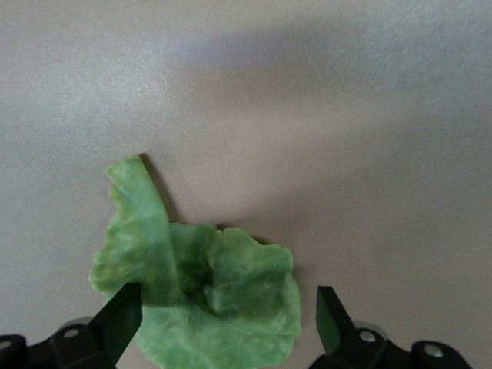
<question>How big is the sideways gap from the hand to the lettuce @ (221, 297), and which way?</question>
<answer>Left: 4 millimeters.</answer>
